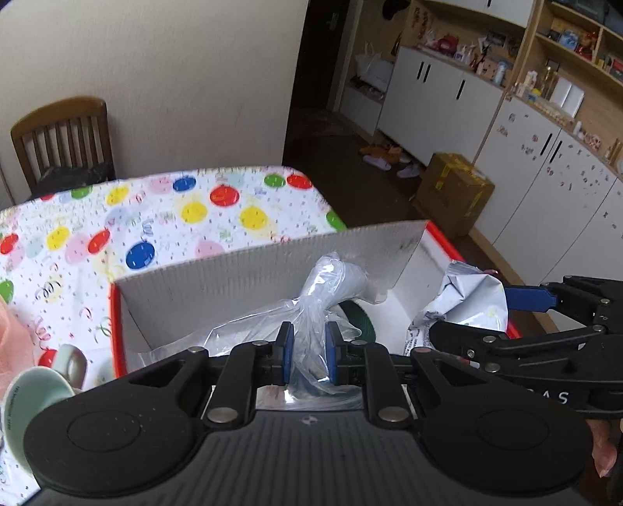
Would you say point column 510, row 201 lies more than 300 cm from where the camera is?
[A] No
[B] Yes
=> [A] No
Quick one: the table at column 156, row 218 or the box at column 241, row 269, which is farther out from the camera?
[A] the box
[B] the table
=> [B] the table
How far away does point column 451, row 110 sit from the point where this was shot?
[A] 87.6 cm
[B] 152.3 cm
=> [B] 152.3 cm
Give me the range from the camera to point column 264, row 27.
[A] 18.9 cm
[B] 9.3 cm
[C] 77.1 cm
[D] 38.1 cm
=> [C] 77.1 cm
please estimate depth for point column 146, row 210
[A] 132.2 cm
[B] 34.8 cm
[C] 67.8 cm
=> [B] 34.8 cm
